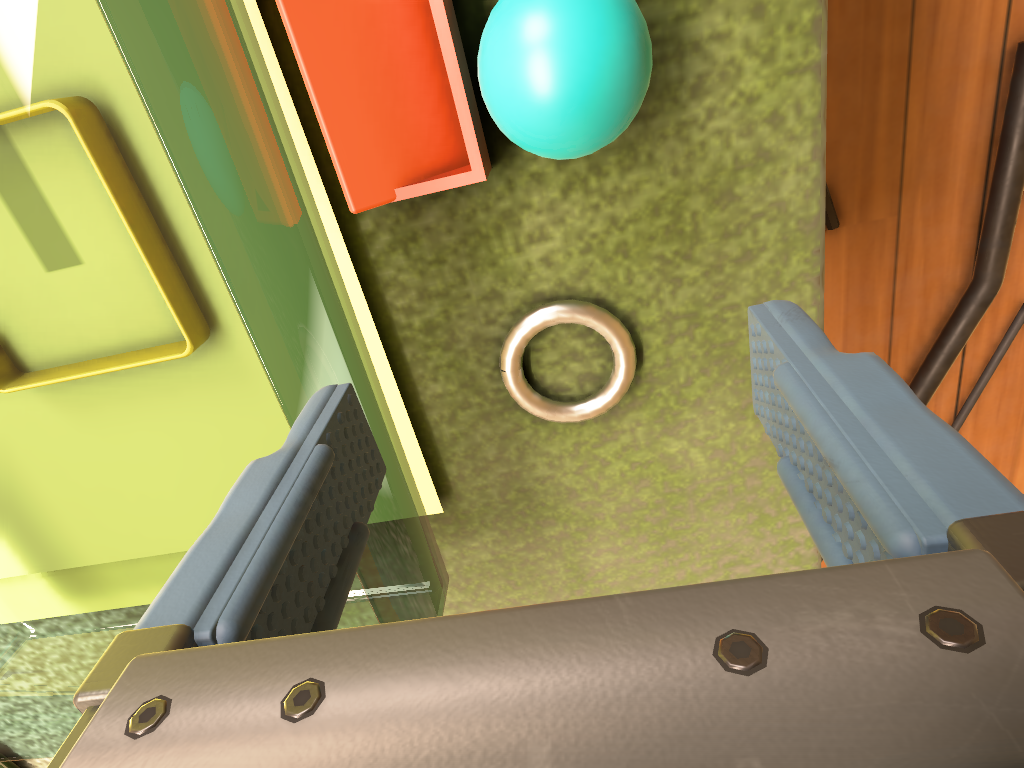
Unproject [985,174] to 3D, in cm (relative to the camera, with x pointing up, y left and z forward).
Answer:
(33.9, -76.7, 100.3)

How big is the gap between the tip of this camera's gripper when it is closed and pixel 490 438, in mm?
209

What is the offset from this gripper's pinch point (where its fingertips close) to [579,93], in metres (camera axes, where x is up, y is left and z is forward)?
(0.102, -0.013, 0.058)

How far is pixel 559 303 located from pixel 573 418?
0.216 ft

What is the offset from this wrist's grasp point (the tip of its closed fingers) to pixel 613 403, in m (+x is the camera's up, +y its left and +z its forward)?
(-0.008, -0.044, 0.177)

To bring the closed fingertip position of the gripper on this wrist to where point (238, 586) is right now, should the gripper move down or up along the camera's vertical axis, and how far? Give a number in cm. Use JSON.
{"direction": "down", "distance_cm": 2.9}

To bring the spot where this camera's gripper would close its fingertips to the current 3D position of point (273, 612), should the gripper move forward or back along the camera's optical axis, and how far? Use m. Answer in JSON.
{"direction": "back", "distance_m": 0.049}

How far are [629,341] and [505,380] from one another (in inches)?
2.66

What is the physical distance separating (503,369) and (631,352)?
0.067m

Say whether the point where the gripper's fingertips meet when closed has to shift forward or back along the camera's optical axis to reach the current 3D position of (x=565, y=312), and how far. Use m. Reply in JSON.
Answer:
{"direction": "forward", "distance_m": 0.152}

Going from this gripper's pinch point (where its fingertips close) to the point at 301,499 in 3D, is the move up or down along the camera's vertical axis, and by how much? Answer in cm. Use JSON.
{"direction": "down", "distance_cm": 1.9}

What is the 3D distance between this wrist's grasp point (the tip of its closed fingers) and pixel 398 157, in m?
0.156

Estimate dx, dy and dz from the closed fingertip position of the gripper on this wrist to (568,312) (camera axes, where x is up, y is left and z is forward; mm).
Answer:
(38, -18, 152)

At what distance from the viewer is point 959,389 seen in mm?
1195

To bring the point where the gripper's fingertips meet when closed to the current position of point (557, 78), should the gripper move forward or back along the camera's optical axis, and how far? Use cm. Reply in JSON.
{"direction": "forward", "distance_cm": 5.5}

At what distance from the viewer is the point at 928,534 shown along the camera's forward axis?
7.5cm

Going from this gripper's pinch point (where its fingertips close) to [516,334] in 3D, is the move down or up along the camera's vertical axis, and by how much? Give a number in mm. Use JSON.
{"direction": "up", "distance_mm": 28}

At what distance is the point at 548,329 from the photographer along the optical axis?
0.323 metres

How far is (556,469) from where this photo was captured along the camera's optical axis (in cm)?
36.8

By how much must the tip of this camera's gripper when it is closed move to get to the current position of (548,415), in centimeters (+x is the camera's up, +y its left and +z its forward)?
(-1.4, -1.0, 18.2)
